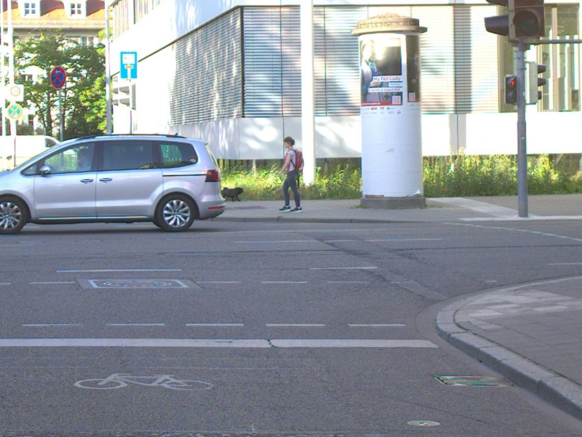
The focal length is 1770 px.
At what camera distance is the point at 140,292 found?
18028mm

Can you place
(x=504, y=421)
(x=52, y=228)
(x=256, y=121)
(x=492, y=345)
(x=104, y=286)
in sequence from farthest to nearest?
(x=256, y=121)
(x=52, y=228)
(x=104, y=286)
(x=492, y=345)
(x=504, y=421)

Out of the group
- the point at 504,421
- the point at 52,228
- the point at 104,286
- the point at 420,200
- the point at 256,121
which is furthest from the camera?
the point at 256,121

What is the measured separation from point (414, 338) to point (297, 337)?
0.98 metres

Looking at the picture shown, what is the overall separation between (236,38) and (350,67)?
4.96 metres

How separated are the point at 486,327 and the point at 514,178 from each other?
1111 inches

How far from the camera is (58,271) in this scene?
20743mm

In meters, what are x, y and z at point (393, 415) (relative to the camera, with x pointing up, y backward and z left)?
(-1.16, -10.57, -0.61)

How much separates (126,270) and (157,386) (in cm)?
949

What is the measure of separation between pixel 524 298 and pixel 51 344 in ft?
18.5

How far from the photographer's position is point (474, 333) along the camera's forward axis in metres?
14.6

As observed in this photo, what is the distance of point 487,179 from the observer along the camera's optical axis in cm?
4291

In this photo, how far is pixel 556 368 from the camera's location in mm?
12163

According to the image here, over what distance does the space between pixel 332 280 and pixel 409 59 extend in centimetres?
1941

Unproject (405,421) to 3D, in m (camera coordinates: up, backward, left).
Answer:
(-1.16, -10.29, -0.66)

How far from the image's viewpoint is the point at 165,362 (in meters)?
12.7

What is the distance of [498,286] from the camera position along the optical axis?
19.0 metres

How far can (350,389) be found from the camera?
11.5 metres

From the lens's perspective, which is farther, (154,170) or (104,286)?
(154,170)

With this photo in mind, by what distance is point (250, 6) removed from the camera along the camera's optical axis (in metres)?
50.4

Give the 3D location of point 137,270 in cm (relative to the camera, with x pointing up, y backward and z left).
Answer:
(-61, -2089, 182)

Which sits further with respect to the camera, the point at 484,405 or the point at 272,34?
the point at 272,34

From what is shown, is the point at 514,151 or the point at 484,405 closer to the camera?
the point at 484,405
